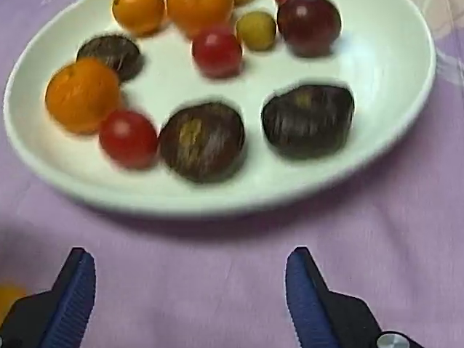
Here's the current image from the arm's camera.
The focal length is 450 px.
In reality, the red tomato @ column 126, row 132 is 2.9 cm wide.
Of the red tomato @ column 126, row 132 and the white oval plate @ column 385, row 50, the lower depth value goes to the red tomato.
